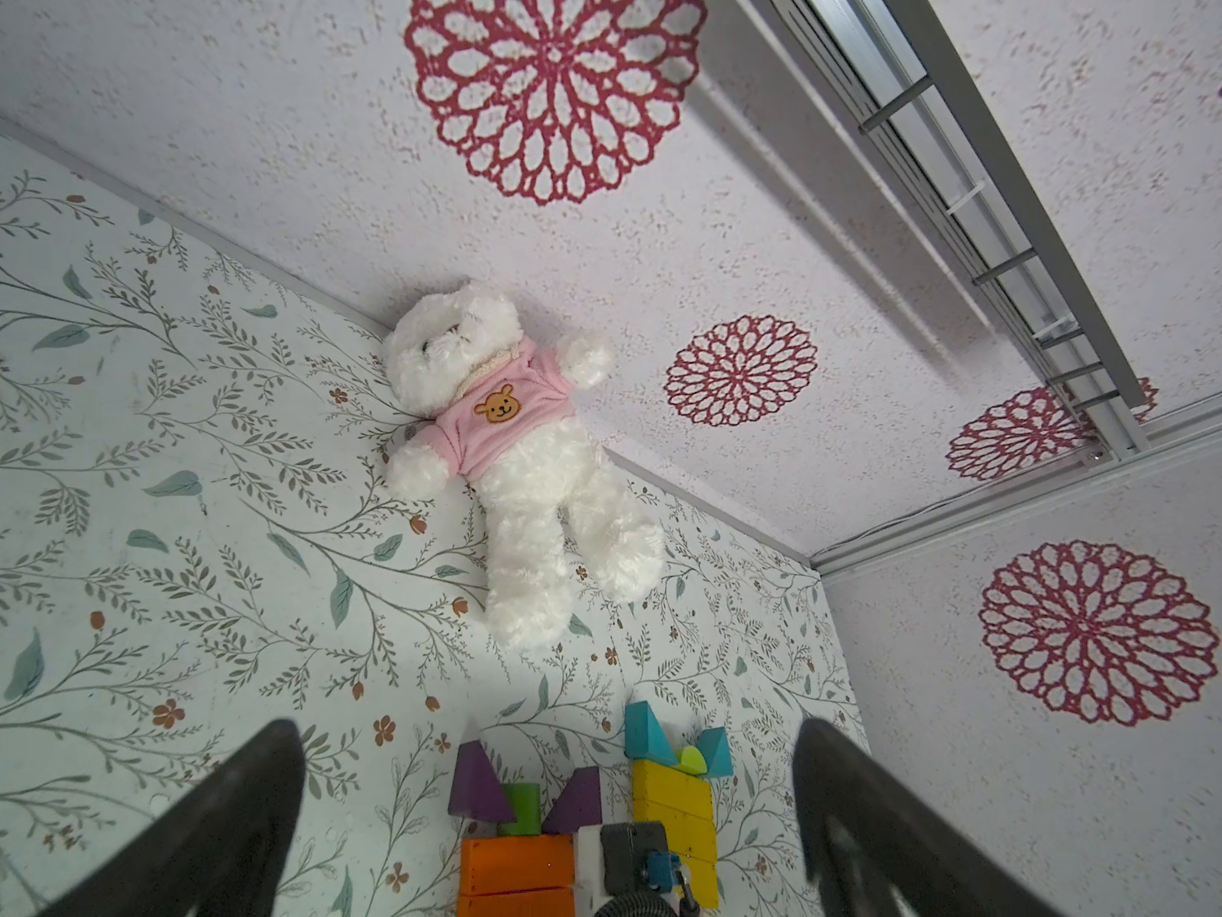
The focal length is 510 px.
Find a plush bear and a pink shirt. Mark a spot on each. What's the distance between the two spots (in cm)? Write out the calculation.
Plush bear: at (471, 374), depth ≈ 44.3 cm
Pink shirt: at (517, 399), depth ≈ 44.6 cm
Difference across the image ≈ 4.4 cm
Depth difference = 44.6 - 44.3 = 0.3 cm
Straight-line distance = √(difference across the image² + depth difference²) = √(4.4² + 0.3²) = 4.4 cm
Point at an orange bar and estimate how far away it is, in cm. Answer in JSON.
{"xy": [502, 864], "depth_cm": 34.6}
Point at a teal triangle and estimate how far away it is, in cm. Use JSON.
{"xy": [649, 746], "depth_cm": 44.6}
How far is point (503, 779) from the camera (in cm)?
38.4
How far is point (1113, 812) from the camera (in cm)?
58.2
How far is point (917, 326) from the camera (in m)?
0.538
